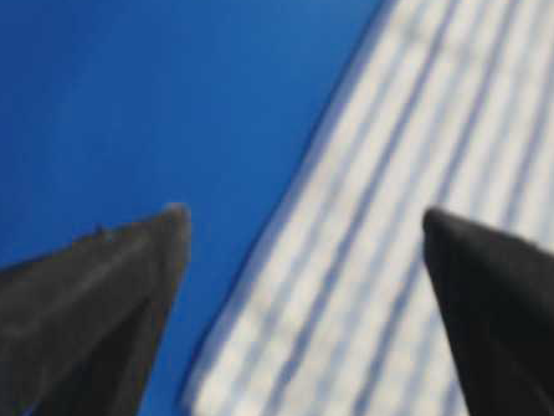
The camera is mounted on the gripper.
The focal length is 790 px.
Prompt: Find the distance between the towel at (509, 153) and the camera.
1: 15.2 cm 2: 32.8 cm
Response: 2

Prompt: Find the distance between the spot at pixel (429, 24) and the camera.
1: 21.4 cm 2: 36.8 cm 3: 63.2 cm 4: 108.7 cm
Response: 2

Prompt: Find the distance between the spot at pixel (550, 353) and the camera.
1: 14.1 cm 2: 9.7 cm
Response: 2

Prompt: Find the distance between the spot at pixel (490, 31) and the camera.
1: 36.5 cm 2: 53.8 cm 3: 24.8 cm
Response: 1

